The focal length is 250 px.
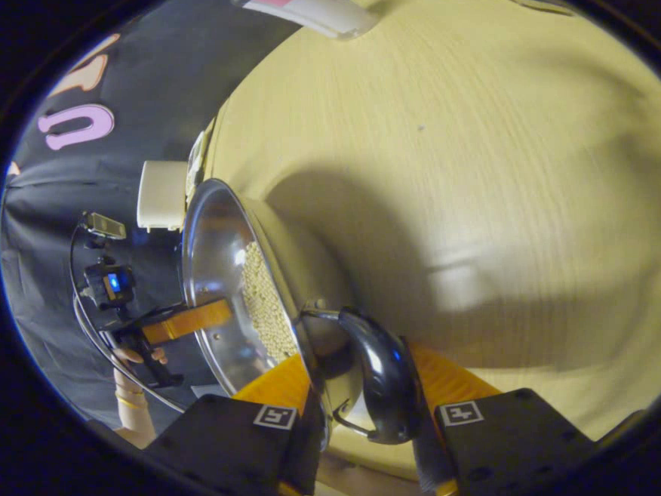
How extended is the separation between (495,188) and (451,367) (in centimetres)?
10.5

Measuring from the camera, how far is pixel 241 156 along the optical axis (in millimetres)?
334

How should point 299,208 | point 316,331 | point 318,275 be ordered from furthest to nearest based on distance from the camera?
1. point 299,208
2. point 318,275
3. point 316,331

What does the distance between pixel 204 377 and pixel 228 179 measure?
106.2 cm

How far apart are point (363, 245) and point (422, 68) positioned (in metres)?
0.161

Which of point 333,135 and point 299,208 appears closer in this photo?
point 333,135

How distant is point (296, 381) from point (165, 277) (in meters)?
1.196

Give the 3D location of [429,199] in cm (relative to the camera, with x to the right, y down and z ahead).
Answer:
(5.8, -3.3, 13.2)

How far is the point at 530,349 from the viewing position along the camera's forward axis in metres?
0.088

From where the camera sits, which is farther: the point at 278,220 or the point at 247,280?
the point at 247,280

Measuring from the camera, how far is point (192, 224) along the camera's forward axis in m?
0.248

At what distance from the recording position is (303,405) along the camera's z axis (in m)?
0.075

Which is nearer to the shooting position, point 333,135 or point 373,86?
point 373,86

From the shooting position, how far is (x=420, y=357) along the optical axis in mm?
104

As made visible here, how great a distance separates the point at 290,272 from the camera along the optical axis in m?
0.113

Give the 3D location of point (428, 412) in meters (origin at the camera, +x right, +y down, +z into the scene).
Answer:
(0.030, 0.064, 0.059)

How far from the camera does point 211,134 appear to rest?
0.490m

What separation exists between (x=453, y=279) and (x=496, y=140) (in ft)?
0.312

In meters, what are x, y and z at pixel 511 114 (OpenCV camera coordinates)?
(0.098, -0.087, 0.088)

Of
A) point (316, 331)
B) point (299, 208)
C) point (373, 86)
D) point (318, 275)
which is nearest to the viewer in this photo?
point (316, 331)

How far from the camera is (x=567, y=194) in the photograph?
7.4cm

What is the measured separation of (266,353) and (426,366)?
23.5 centimetres

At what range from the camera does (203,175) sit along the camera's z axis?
0.444 metres
